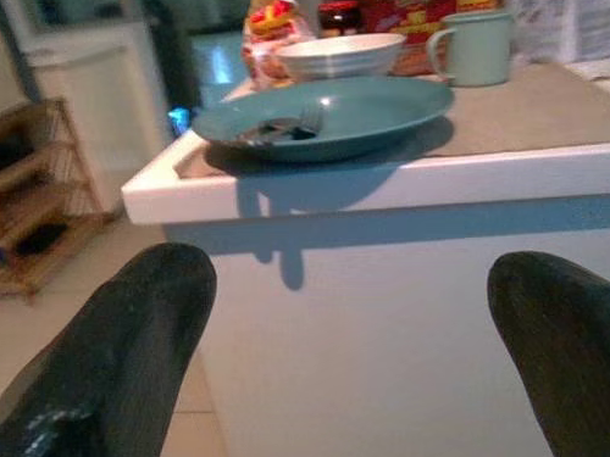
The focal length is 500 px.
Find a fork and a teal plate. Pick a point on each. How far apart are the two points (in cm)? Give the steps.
Fork: at (277, 127), depth ≈ 43.5 cm
Teal plate: at (327, 116), depth ≈ 46.9 cm
Gap across the image ≈ 4.8 cm
Depth gap = 46.9 − 43.5 = 3.4 cm
Distance = √(gap across the image² + depth gap²) = √(4.8² + 3.4²) = 5.9 cm
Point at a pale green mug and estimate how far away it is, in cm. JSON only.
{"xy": [477, 45], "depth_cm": 52.4}
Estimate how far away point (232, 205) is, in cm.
36.7
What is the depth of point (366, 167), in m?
0.35
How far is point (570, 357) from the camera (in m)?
0.08
